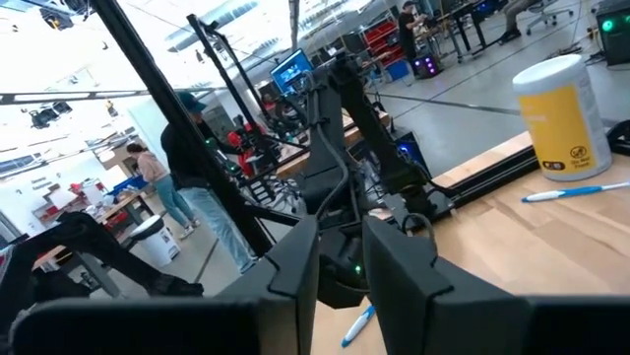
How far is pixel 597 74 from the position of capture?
115.28 inches

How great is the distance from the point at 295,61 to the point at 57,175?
3975 mm

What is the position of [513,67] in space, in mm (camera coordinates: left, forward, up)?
(-2635, 4181, 1410)

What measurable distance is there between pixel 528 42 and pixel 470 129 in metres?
2.58

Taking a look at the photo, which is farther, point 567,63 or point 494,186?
point 494,186

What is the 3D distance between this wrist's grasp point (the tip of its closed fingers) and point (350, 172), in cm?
29.4

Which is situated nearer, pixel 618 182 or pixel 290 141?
pixel 618 182

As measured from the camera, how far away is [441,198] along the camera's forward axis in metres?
0.72

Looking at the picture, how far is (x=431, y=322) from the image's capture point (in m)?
0.06

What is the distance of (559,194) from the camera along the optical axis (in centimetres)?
57.7

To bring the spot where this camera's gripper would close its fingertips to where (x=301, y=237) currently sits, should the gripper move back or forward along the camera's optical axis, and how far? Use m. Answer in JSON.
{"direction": "back", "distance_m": 0.023}

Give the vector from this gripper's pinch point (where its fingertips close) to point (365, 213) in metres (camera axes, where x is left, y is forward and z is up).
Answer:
(-0.053, 0.279, -0.028)

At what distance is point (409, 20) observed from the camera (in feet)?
17.59

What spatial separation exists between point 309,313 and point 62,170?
5.83m

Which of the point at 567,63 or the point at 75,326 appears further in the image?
the point at 567,63

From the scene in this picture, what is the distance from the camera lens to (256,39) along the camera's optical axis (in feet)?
15.83

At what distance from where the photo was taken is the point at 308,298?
0.266 feet

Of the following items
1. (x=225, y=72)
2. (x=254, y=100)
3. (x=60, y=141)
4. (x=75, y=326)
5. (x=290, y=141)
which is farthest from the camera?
(x=60, y=141)

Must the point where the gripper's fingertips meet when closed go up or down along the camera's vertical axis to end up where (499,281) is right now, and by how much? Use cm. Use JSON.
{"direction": "down", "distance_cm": 14.6}

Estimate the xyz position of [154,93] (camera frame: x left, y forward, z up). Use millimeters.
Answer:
(319, 636, 163)

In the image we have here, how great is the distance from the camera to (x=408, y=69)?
229.80 inches

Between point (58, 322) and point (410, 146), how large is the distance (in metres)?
2.67

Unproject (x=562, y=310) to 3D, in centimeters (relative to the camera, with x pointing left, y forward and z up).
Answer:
(-2.8, 3.6, -1.5)

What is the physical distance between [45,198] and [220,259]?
2.87 metres

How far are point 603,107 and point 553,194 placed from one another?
2.56m

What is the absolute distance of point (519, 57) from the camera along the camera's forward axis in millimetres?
4436

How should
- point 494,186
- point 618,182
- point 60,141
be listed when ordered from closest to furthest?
point 618,182
point 494,186
point 60,141
